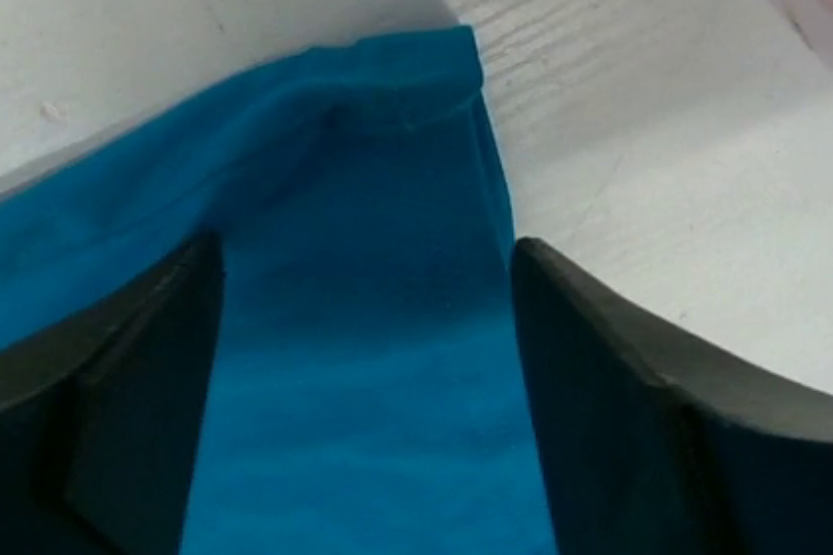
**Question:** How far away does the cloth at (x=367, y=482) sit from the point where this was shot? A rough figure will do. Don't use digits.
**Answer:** Twenty centimetres.

